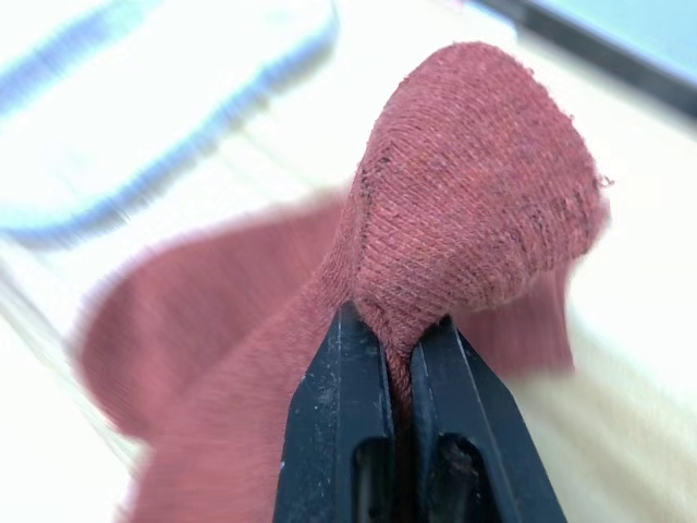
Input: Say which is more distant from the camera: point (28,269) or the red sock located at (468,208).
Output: point (28,269)
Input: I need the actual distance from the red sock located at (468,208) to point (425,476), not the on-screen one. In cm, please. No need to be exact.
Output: 4
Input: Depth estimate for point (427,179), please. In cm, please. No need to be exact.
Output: 7
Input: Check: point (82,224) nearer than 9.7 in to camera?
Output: Yep.
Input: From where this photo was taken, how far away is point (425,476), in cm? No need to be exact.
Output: 6
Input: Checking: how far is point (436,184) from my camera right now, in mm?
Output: 69
